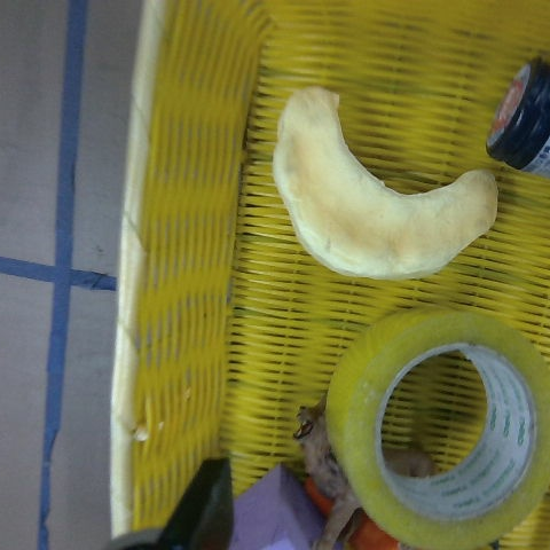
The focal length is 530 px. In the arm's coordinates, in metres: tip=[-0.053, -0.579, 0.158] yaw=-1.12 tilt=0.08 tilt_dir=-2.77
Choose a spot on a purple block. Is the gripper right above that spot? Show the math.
Purple block: at (275, 515)
Spot straight below the gripper: (379, 372)
Error right in the picture ~ -0.055 m
Error up in the picture ~ -0.086 m
Picture right, in the arm's axes = (cos(yaw), sin(yaw)) = (cos(-1.12), sin(-1.12)) = (0.436, -0.900)
Picture up, in the arm's axes = (-sin(yaw), cos(yaw)) = (0.900, 0.436)
Move = error right * picture right + error up * picture up = -0.055 * (0.436, -0.900) + (-0.086) * (0.900, 0.436) = (-0.101, 0.012) m
New position = tip + move = (-0.053, -0.579) + (-0.101, 0.012) = (-0.154, -0.567) m
Length of the move = sqrt((-0.101)**2 + 0.012**2) = 0.102 m
Lined up (within 0.02 m)? 0.102 >= 0.02, so no
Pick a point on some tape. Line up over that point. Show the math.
Tape: at (458, 509)
Spot straight below the gripper: (379, 372)
Error right in the picture ~ 0.036 m
Error up in the picture ~ -0.070 m
Picture right, in the arm's axes = (cos(yaw), sin(yaw)) = (cos(-1.12), sin(-1.12)) = (0.436, -0.900)
Picture up, in the arm's axes = (-sin(yaw), cos(yaw)) = (0.900, 0.436)
Move = error right * picture right + error up * picture up = 0.036 * (0.436, -0.900) + (-0.070) * (0.900, 0.436) = (-0.047, -0.063) m
New position = tip + move = (-0.053, -0.579) + (-0.047, -0.063) = (-0.100, -0.642) m
Length of the move = sqrt((-0.047)**2 + (-0.063)**2) = 0.079 m
Already lined up (within 0.02 m)? 0.079 >= 0.02, so no
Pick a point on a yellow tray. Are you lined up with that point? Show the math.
Yellow tray: at (235, 331)
Spot straight below the gripper: (379, 372)
Error right in the picture ~ -0.079 m
Error up in the picture ~ 0.002 m
Picture right, in the arm's axes = (cos(yaw), sin(yaw)) = (cos(-1.12), sin(-1.12)) = (0.436, -0.900)
Picture up, in the arm's axes = (-sin(yaw), cos(yaw)) = (0.900, 0.436)
Move = error right * picture right + error up * picture up = -0.079 * (0.436, -0.900) + 0.002 * (0.900, 0.436) = (-0.033, 0.072) m
New position = tip + move = (-0.053, -0.579) + (-0.033, 0.072) = (-0.086, -0.507) m
Length of the move = sqrt((-0.033)**2 + 0.072**2) = 0.079 m
Lined up (within 0.02 m)? 0.079 >= 0.02, so no
